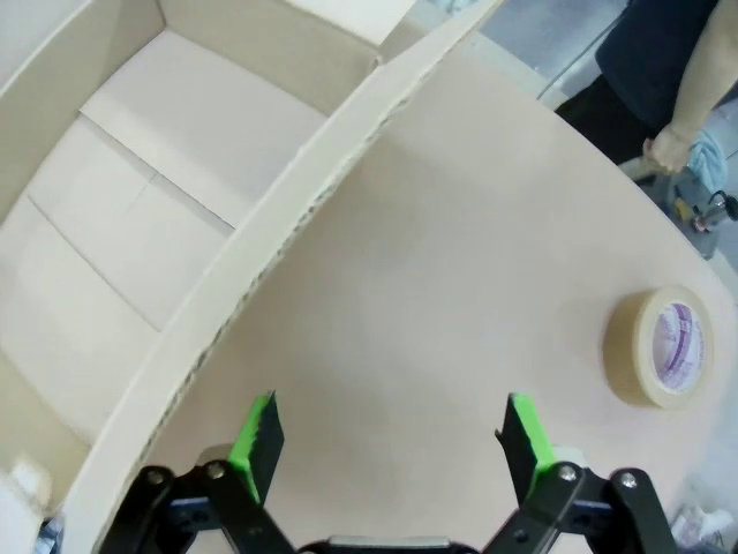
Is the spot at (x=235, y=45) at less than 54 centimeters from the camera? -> yes
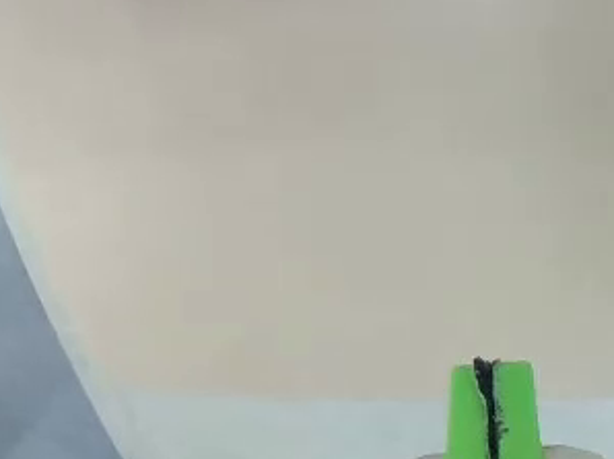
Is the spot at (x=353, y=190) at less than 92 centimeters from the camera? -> yes
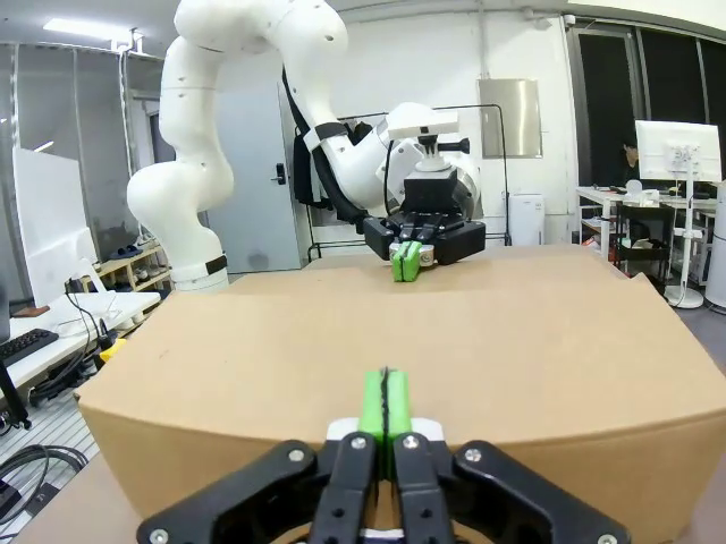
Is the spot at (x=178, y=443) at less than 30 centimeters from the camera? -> yes
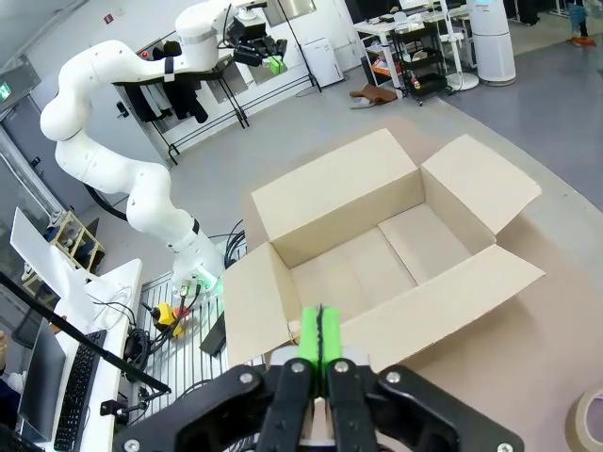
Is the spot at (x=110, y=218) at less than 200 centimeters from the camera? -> no
